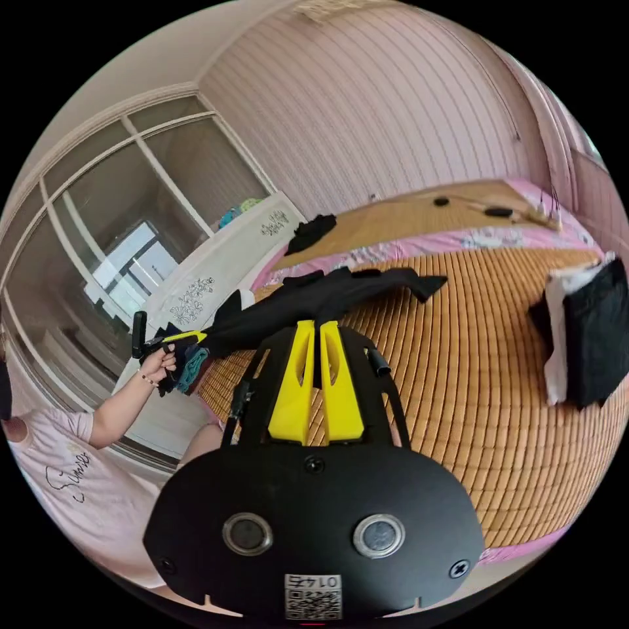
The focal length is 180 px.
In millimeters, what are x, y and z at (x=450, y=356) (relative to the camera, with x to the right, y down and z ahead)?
(419, 112, 466)

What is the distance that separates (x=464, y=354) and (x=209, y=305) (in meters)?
1.95

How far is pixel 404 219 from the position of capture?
1229 mm

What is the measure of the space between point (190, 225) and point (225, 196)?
69.0 cm

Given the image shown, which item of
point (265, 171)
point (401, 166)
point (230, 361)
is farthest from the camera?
point (265, 171)

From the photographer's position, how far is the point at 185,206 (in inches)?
61.66

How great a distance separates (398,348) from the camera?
23.40 inches

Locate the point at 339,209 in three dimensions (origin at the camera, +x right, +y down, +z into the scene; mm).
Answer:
(355, -1537, 2268)

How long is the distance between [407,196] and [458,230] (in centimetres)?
108.4

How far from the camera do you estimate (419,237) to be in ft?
3.17

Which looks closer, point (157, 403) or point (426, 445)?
point (426, 445)

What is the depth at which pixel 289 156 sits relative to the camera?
6.006 ft

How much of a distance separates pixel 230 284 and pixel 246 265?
0.29 metres

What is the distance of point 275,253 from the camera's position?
2.19 metres

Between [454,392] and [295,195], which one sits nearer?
[454,392]

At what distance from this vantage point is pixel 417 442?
0.37 meters

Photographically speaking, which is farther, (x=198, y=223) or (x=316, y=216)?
(x=316, y=216)

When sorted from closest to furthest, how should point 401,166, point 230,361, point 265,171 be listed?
1. point 230,361
2. point 401,166
3. point 265,171

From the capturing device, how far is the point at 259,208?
2.07 m

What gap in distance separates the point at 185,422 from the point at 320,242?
8.235 ft

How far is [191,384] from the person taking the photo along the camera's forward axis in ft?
3.55

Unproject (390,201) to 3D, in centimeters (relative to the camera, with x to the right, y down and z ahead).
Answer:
(83.5, -130.1, 166.9)

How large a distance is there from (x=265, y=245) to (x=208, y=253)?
71.3cm
